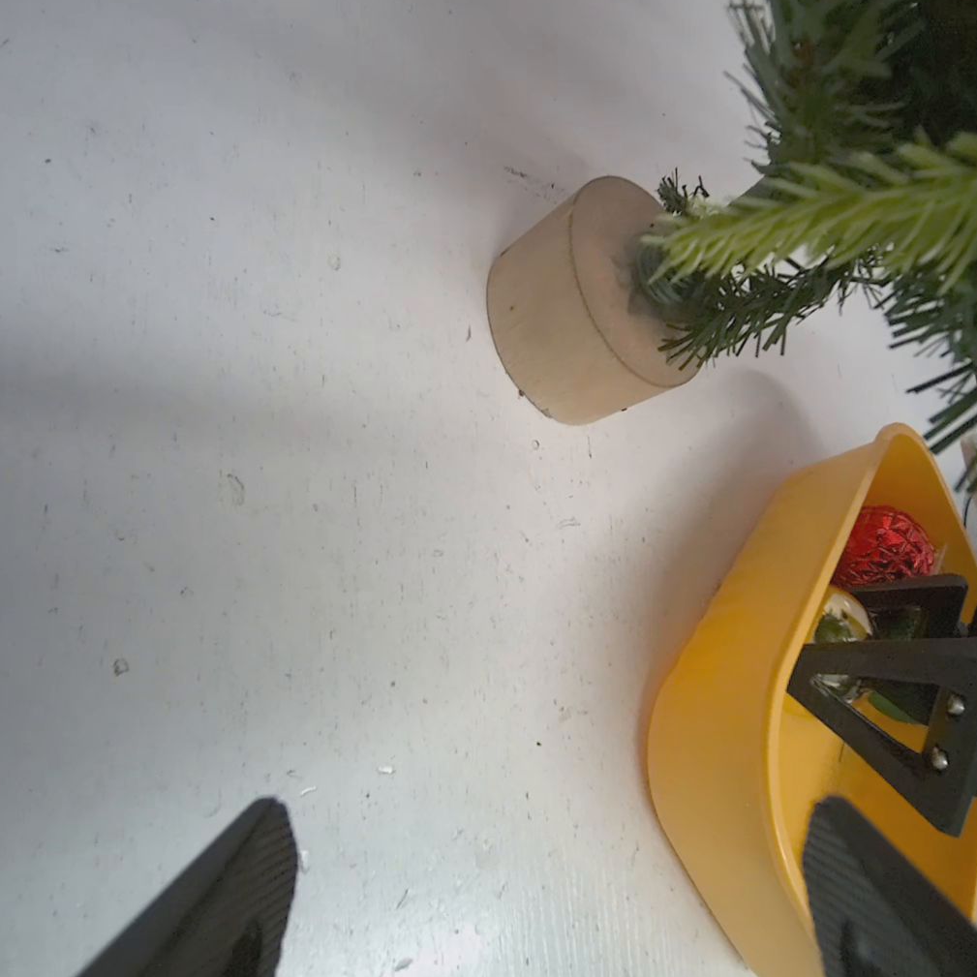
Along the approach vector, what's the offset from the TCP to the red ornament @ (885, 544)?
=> 21.9 cm
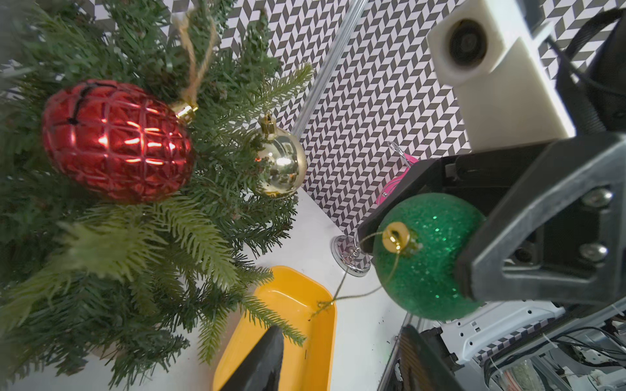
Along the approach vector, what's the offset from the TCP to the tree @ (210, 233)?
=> 5.2 cm
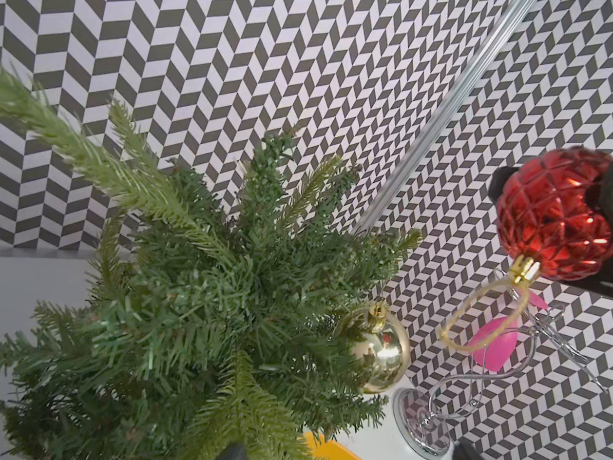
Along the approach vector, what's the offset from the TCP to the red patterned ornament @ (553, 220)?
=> 6.3 cm
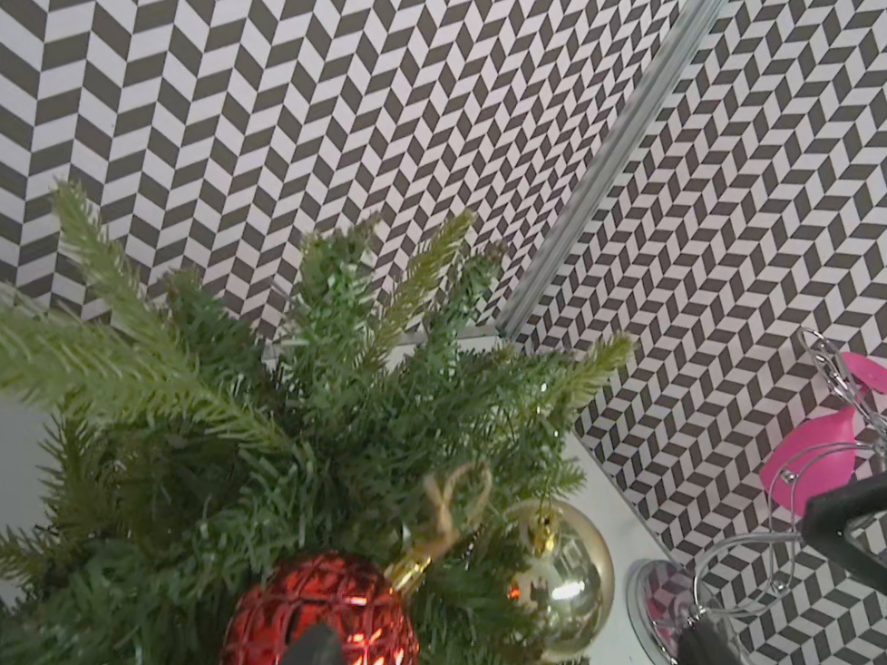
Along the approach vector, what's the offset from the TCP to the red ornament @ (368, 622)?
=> 4.3 cm
